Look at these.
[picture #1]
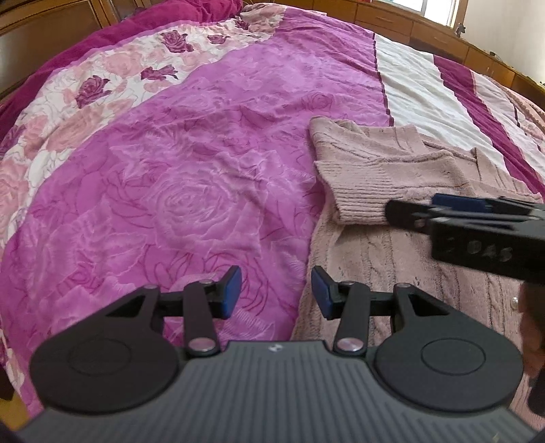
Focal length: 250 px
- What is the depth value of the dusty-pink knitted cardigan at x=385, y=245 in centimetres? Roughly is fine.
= 21
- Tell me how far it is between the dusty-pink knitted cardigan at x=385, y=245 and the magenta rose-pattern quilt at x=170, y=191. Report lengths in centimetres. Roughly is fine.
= 21
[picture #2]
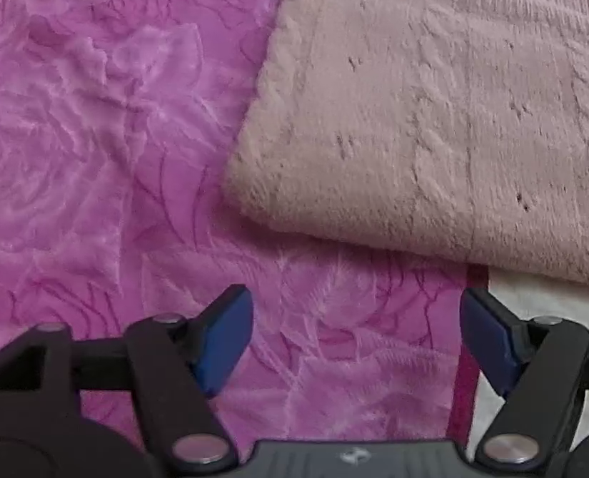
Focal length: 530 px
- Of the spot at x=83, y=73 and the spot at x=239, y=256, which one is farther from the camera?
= spot at x=83, y=73
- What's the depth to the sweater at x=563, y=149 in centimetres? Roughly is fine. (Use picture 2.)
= 21
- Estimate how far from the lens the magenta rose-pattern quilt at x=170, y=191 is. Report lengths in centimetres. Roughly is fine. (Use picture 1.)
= 23
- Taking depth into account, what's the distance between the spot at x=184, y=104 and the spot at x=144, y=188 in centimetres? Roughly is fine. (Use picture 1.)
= 19
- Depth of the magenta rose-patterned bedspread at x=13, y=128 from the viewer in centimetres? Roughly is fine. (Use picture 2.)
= 22
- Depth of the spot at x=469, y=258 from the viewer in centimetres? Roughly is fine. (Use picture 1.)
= 10
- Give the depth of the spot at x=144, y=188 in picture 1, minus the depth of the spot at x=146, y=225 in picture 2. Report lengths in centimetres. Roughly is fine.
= 4
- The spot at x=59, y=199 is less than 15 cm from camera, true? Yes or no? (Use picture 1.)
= No.
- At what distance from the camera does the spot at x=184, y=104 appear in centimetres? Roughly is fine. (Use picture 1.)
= 36
